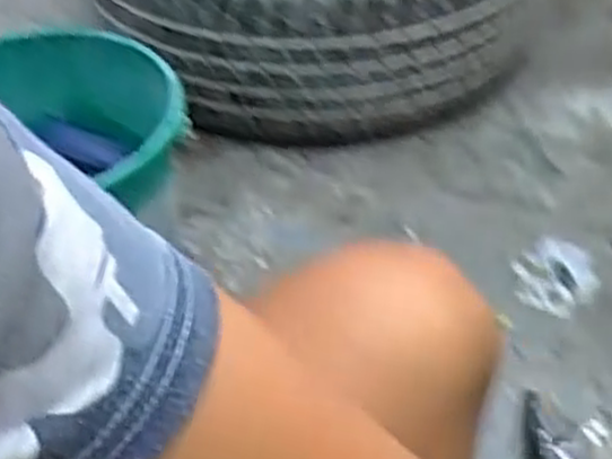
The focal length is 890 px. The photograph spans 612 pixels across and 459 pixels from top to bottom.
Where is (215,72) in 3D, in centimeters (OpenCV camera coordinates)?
(-11.3, -19.5, 109.8)

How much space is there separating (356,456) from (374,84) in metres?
0.881

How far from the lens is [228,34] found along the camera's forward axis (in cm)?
104.5

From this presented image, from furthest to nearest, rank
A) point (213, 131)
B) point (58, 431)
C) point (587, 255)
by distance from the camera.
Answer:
1. point (213, 131)
2. point (587, 255)
3. point (58, 431)

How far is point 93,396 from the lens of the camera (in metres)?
0.212

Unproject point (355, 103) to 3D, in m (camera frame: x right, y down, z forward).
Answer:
(0.062, -0.159, 1.116)

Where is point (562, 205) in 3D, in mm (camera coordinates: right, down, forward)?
(304, -28, 1057)

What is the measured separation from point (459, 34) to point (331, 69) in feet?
0.533

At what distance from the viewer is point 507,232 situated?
3.477 ft

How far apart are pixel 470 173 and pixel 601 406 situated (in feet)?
1.146

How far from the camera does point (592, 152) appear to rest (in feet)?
3.893

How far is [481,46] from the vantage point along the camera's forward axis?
3.708 ft

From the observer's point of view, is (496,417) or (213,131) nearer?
(496,417)

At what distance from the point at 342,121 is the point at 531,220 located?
263mm

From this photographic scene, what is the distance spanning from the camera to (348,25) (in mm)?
1050

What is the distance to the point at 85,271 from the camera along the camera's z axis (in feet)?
0.697

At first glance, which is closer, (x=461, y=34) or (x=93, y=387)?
(x=93, y=387)

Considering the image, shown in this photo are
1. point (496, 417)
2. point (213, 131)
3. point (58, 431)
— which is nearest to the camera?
point (58, 431)

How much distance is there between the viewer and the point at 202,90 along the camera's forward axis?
1.129m

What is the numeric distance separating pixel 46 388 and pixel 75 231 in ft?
0.121

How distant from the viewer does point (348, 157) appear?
1.132 meters

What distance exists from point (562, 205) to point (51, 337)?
0.927m

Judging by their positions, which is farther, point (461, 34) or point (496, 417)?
point (461, 34)
